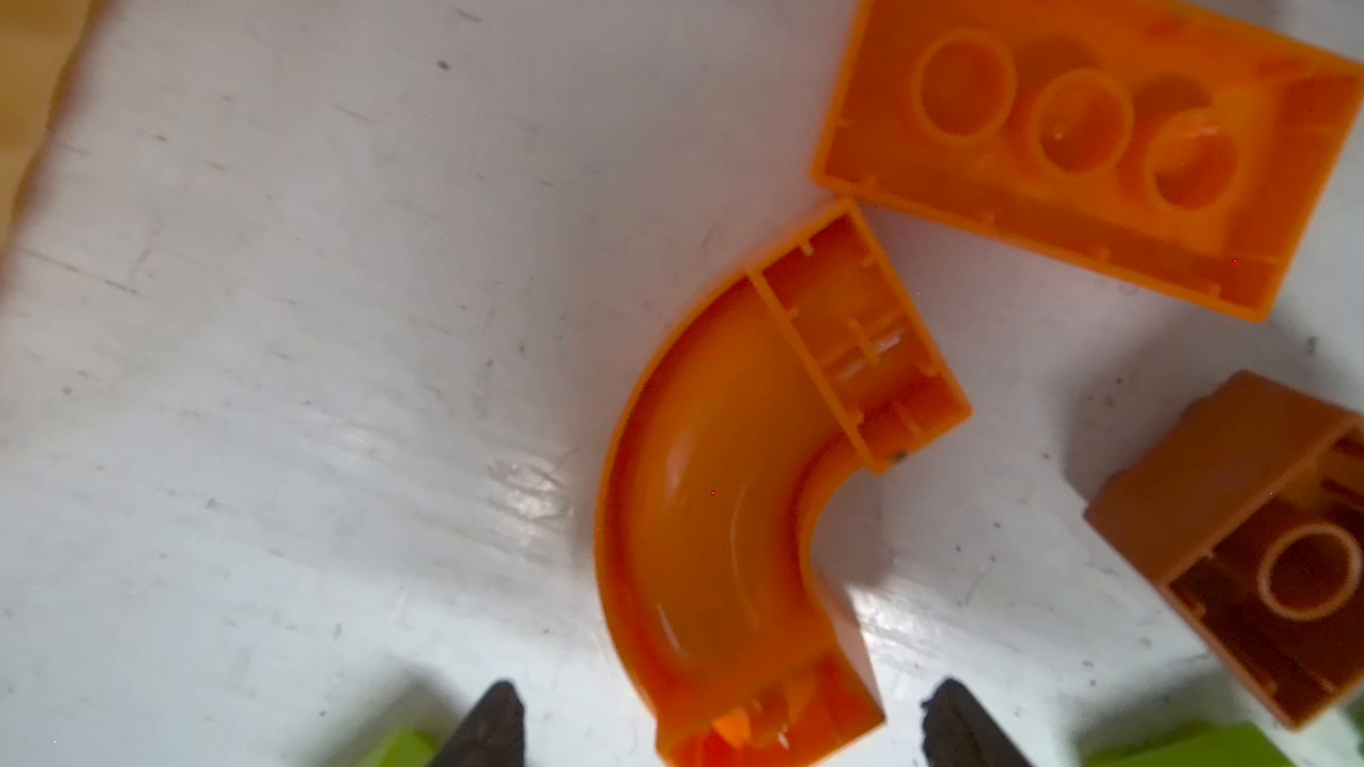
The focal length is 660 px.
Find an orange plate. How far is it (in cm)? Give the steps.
Location: (1058, 112)
Opposite edges: (849, 42), (1316, 201)
Apparent size = √((1316 - 849)² + (201 - 42)²) = 493 px
True size ≈ 6.4 cm
Distance from the camera = focal length · true size / apparent size = 660 · 6.4 / 493 = 8.6 cm
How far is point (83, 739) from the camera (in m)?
0.12
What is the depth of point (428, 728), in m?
0.12
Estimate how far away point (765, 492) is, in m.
0.10
